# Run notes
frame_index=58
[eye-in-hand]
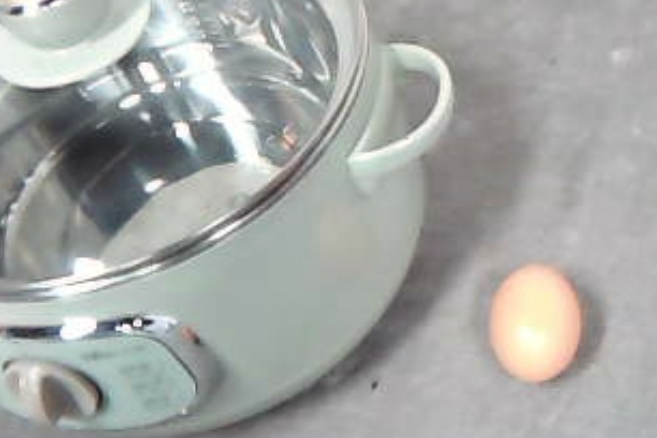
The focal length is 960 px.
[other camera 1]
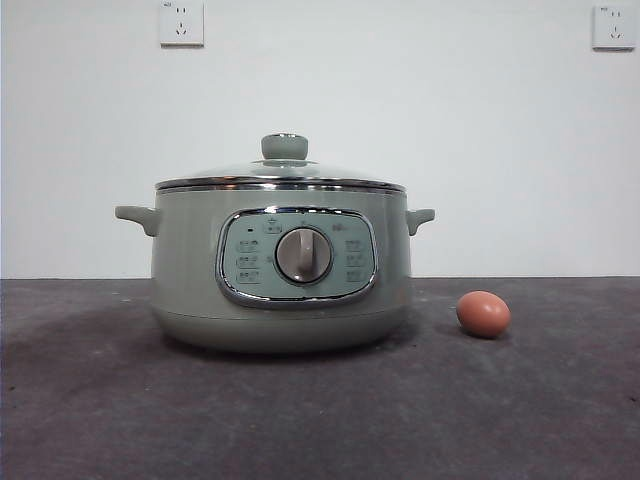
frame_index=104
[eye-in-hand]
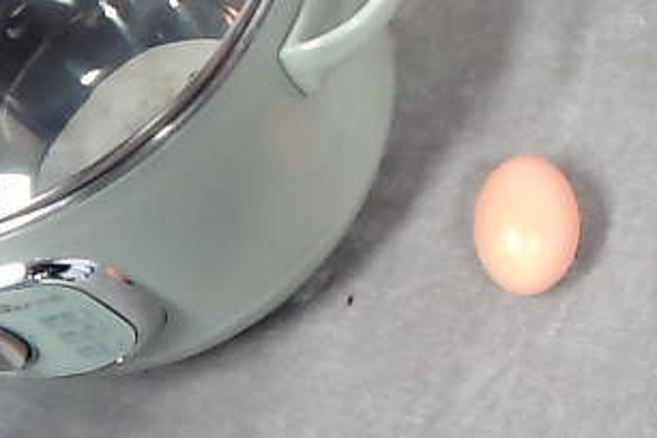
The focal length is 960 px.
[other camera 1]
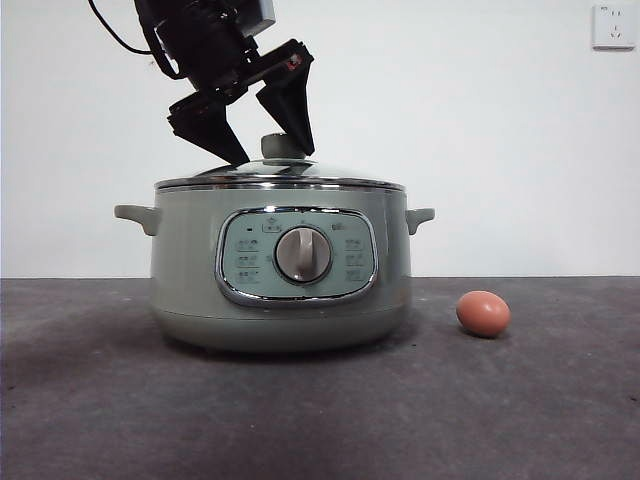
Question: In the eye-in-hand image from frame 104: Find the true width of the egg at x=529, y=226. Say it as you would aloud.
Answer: Four centimetres

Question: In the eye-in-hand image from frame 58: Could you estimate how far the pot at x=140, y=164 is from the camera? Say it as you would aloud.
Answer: Fifty-two centimetres

